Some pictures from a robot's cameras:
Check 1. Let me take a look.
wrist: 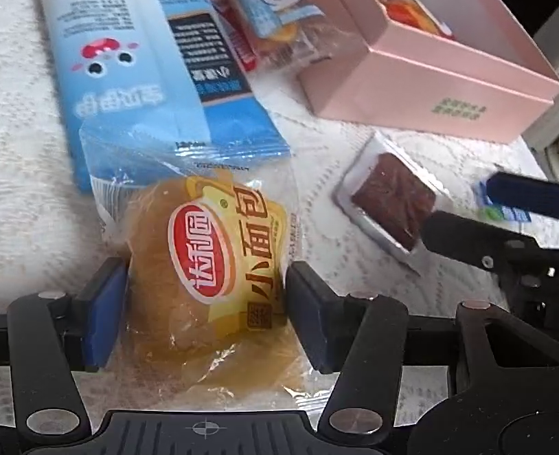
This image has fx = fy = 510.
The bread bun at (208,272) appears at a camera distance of 13.0 cm.
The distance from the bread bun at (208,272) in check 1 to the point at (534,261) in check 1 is 12.0 cm.
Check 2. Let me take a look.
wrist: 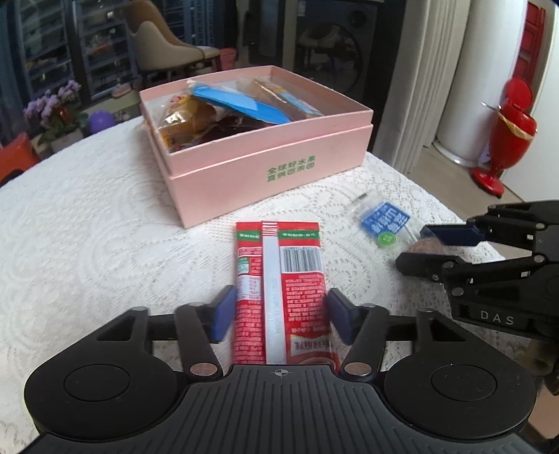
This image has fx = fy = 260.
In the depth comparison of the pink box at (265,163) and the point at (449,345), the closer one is the point at (449,345).
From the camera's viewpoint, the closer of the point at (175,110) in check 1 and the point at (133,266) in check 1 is the point at (133,266) in check 1.
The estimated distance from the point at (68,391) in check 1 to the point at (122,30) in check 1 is 17.4 cm.
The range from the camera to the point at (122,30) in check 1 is 19.9 cm.
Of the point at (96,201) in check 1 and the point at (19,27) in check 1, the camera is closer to the point at (96,201) in check 1.
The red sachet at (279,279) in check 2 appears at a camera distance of 16.4 cm.
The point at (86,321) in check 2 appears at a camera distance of 13.7 cm.
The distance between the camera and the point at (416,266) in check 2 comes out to 16.7 cm.
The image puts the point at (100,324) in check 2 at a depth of 13.7 cm.
